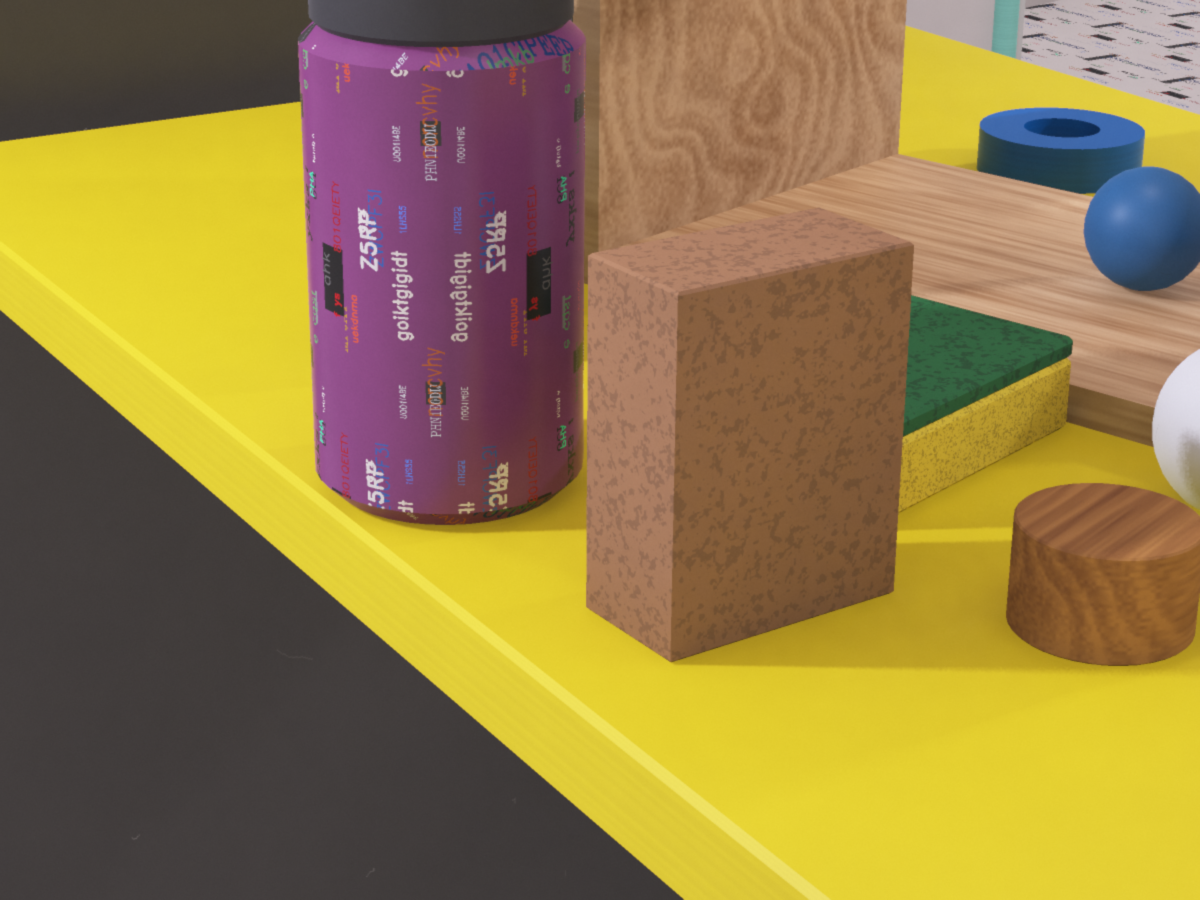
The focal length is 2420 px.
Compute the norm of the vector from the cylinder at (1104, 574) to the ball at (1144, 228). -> 25.0 cm
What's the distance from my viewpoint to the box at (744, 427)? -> 59.4 cm
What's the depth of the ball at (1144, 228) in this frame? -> 81.5 cm
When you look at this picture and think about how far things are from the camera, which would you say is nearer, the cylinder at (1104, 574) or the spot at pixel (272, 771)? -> The cylinder at (1104, 574)
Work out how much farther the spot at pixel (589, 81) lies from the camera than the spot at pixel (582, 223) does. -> 17.7 cm
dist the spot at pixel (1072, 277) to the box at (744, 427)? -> 29.7 cm
